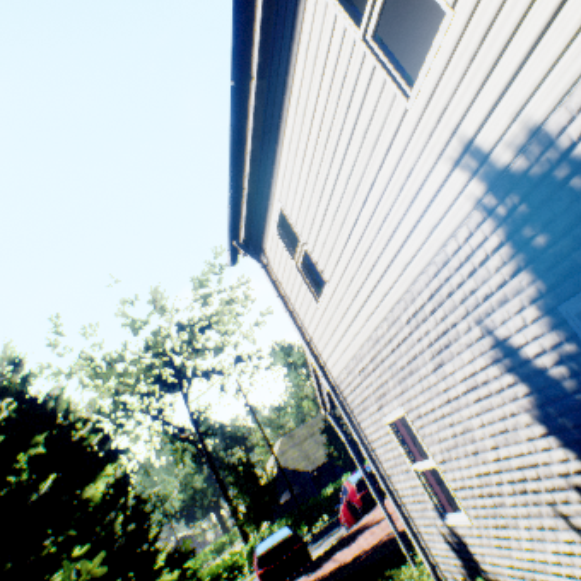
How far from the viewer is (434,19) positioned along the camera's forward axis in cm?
718

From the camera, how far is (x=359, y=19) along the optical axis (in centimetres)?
452

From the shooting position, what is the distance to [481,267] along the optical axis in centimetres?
441

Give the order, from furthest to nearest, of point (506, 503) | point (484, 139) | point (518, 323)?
point (506, 503), point (518, 323), point (484, 139)

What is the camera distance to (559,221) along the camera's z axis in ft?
11.1

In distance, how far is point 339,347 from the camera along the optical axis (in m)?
8.91

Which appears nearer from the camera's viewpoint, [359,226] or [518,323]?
[518,323]

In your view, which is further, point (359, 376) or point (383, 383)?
point (359, 376)

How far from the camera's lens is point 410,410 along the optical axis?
287 inches

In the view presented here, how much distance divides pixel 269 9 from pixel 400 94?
2.30 meters

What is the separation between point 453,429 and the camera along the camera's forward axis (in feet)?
20.8

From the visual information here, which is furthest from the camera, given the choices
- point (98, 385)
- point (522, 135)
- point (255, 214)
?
point (98, 385)

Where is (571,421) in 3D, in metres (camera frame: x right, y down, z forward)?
(2.21, 1.00, 4.28)

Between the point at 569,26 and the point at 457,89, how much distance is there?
3.54 ft

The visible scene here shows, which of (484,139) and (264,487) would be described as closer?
(484,139)

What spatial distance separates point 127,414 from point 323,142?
42.5m

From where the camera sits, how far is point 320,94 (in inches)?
221

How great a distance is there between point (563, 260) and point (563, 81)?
124 cm

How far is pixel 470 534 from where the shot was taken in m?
7.30

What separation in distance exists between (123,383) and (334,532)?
19400 mm

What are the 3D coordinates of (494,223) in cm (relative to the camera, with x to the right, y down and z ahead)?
(156, -52, 398)

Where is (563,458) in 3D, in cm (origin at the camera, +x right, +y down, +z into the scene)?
(229, 138, 463)

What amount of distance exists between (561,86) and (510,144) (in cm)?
62
